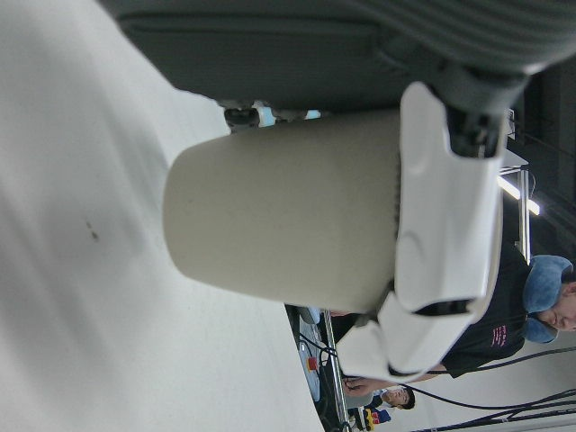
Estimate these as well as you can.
1. Where along the depth axis is the cup seen at (288, 211), counting from the camera?
11.4 cm
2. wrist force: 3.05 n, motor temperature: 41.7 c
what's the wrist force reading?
the wrist force reads 3.05 n.
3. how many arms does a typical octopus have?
a typical octopus has eight arms.
4. whats closer to the camera the spot at pixel (21, 407) or the spot at pixel (19, 128)
the spot at pixel (21, 407)
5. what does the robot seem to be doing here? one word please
grasping
6. Say whether the spot at pixel (276, 342) sits closer to the lens than the spot at pixel (292, 192) does. True or false?
false
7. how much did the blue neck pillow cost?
i can't tell its price from the photo.
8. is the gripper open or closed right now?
it looks partly open, with its jaws around a beige object.
